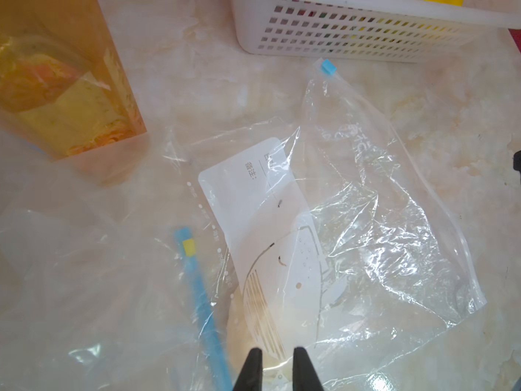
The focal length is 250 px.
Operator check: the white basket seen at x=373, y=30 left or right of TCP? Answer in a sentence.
To grasp the white basket, the jaws have to slide right.
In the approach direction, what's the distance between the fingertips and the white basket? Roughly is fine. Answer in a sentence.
The white basket lies ahead of the gripper tips, along the gripper axis, by 24 cm.
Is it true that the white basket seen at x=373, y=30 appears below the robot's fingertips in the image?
No.
